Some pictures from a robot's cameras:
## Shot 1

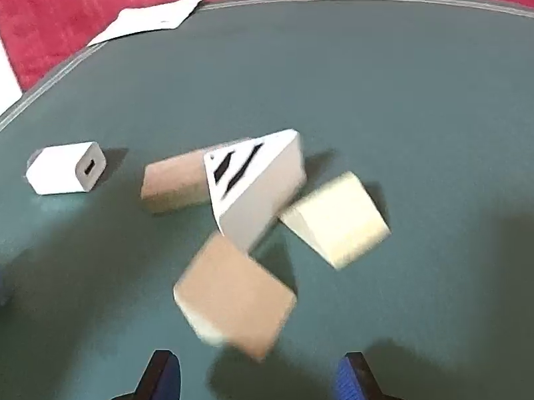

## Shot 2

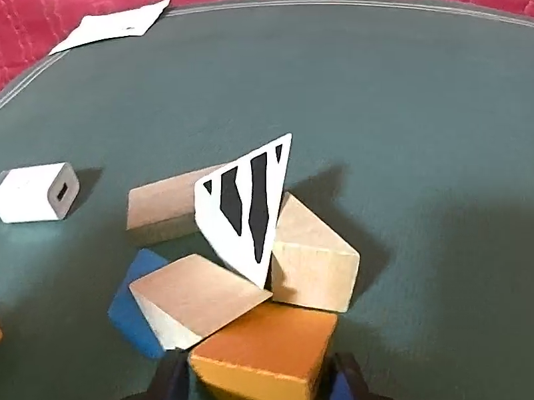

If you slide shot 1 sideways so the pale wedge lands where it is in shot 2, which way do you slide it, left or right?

Left

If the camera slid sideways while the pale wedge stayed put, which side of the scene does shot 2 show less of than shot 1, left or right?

Left

